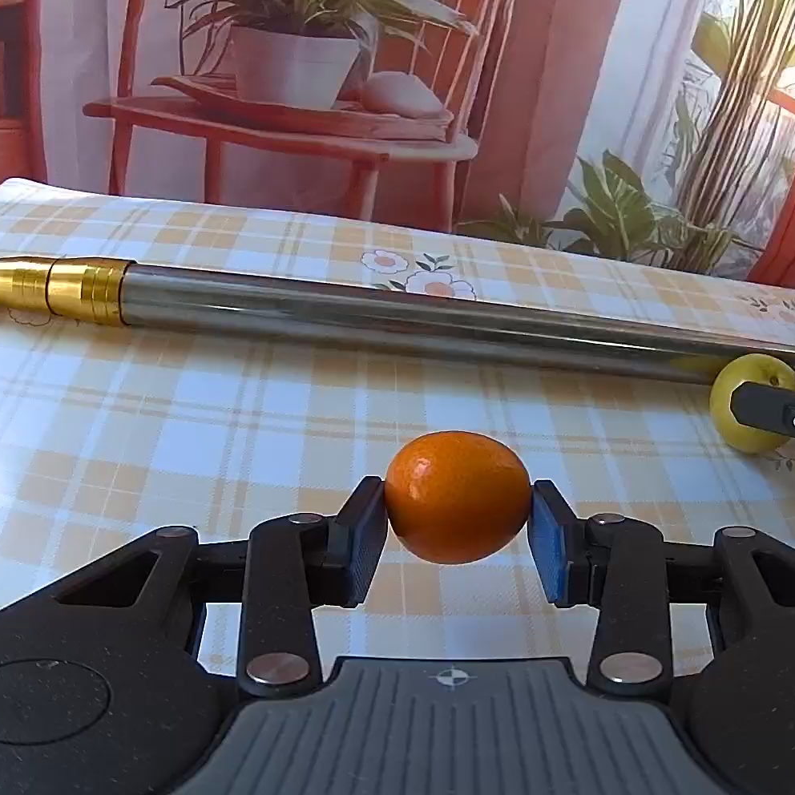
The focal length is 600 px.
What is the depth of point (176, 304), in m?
0.245
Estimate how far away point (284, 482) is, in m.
0.208
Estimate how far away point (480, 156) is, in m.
0.657
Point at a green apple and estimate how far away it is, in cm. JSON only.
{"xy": [765, 369], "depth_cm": 25.4}
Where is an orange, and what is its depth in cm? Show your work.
Location: (458, 493)
Edge pixels: (457, 431), (457, 562)
Size in the image = 562 - 431 = 131 px
Actual size ≈ 3.2 cm
Depth = focal length · actual size / size in the image = 600 · 3.2 / 131 = 14.7 cm
